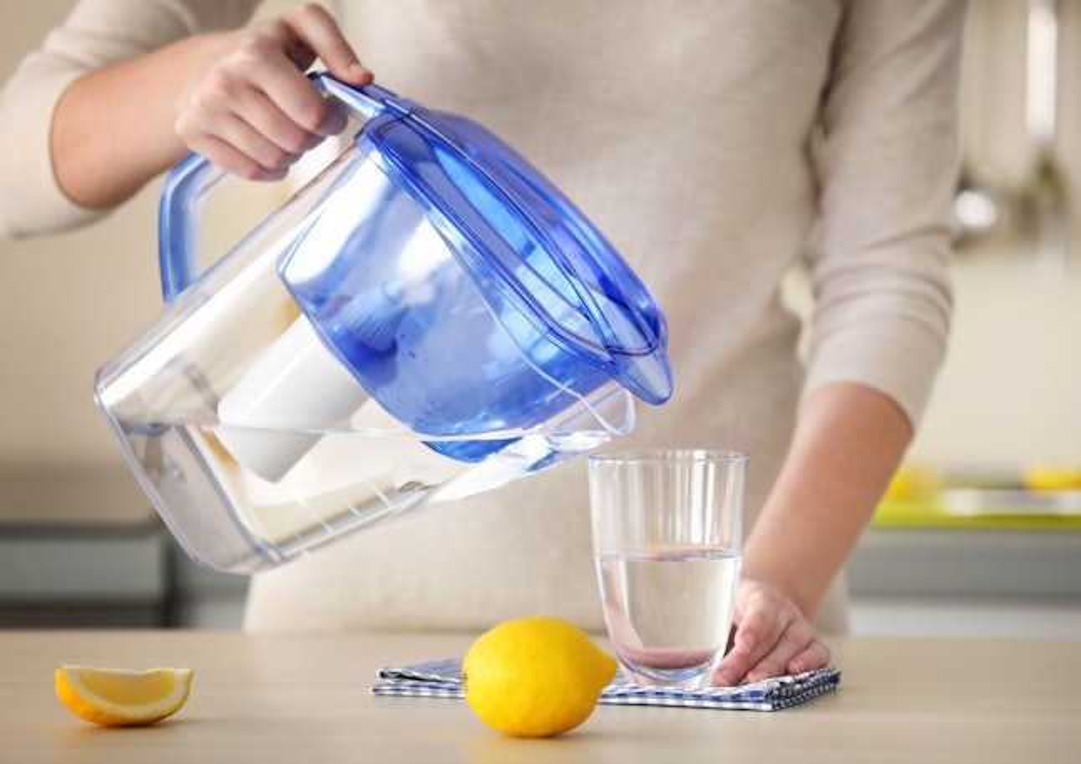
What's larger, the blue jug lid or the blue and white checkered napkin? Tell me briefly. The blue and white checkered napkin is larger.
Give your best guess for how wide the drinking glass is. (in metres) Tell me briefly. Around 0.08 m, I'd say.
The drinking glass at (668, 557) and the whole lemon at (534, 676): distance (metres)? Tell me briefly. I get 0.13 m.
